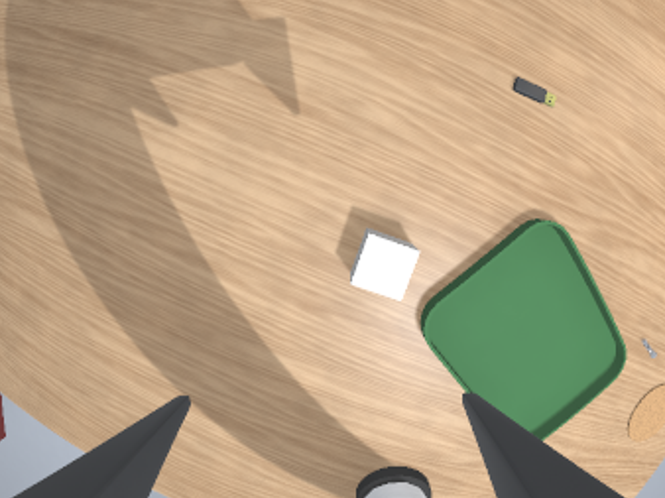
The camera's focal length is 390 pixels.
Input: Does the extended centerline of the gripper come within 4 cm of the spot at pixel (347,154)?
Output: No.
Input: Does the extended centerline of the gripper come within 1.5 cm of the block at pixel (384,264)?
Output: No.
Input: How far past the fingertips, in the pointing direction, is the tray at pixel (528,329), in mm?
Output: 236 mm.
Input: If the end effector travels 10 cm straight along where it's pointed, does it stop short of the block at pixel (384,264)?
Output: Yes.
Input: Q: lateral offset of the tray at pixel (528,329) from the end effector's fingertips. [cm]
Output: 19.2 cm right.
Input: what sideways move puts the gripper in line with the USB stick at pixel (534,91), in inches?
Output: 7.3 in right.
